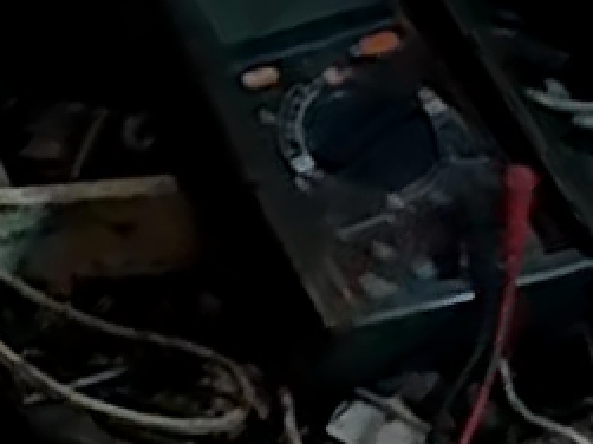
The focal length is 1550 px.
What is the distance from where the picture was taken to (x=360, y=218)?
50.3 centimetres

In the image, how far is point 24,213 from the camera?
1.782ft

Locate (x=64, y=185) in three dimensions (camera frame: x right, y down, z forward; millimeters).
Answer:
(-83, -13, 551)

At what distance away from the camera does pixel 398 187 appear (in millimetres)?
512

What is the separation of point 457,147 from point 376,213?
42 mm

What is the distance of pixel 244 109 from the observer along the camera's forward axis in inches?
20.10

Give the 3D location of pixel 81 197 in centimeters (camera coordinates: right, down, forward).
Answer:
(-7.7, -0.9, 55.0)

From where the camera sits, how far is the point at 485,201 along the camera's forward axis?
19.84 inches

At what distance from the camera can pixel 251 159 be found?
1.619ft

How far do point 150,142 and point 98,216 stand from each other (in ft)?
0.157

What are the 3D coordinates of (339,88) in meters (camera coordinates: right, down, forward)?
(0.014, -0.045, 0.533)

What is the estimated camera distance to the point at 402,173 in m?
0.516

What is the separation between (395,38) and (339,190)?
6.8cm

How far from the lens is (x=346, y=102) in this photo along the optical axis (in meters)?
0.531

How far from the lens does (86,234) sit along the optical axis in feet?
1.817
